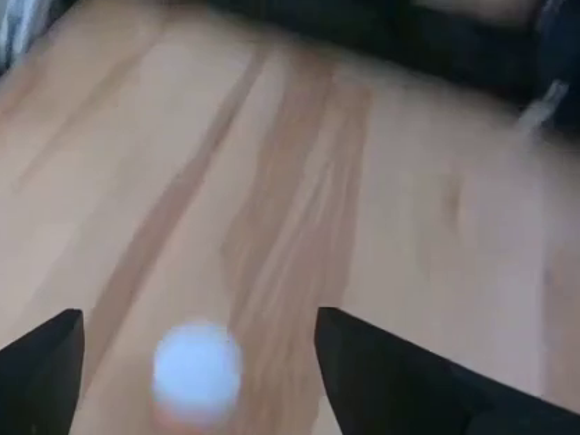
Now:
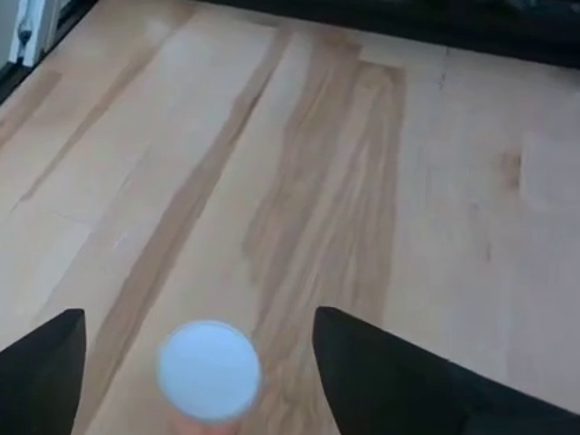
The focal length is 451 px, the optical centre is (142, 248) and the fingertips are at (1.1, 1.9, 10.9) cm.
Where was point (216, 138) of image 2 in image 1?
[197, 146]
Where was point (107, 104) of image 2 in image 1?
[92, 105]
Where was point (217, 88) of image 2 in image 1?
[199, 98]
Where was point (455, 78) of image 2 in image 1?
[410, 112]
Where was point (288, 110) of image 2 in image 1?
[264, 127]
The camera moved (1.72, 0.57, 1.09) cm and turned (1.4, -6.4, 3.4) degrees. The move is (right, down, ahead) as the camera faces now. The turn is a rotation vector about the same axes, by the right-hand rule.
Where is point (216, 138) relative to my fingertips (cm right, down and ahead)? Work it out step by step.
In image 1: (197, 146)
Lens distortion: small
With the camera's turn undone = (197, 146) rotated by (-1.4, 6.4, -3.4) degrees = (243, 151)
Disparity in x = 243 - 216 = 27 px
Pixels from centre = 243 - 142 = 101 px
Depth = (focal length * move right - pixels from centre * move ahead) / disparity = (451 * 1.72 - 101 * 1.09) / 27 = (775.72 - 110.09) / 27 = 665.63 / 27 = 24.7 cm
Right of the camera = (x - centre x) * depth / focal length = (216 - 142) * 24.7 / 451 = 4.1 cm
Down from the camera = (y - centre y) * depth / focal length = (138 - 248) * 24.7 / 451 = -6.0 cm
From the fingertips = (right, down, depth) - fingertips = (4.1, -6.0, 24.7) - (1.1, 1.9, 10.9) = (3.0, -7.9, 13.8) cm
Between the fingers? no
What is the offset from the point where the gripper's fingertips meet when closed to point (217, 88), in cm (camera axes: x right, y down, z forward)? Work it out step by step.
In image 1: (199, 98)
Lens distortion: small
With the camera's turn undone = (199, 98) rotated by (-1.4, 6.4, -3.4) degrees = (242, 103)
Disparity in x = 242 - 217 = 25 px
Pixels from centre = 242 - 142 = 100 px
Depth = (focal length * move right - pixels from centre * move ahead) / disparity = (451 * 1.72 - 100 * 1.09) / 25 = (775.72 - 109) / 25 = 666.72 / 25 = 26.7 cm
Right of the camera = (x - centre x) * depth / focal length = (217 - 142) * 26.7 / 451 = 4.4 cm
Down from the camera = (y - centre y) * depth / focal length = (88 - 248) * 26.7 / 451 = -9.5 cm
From the fingertips = (right, down, depth) - fingertips = (4.4, -9.5, 26.7) - (1.1, 1.9, 10.9) = (3.3, -11.4, 15.8) cm
Between the fingers? no
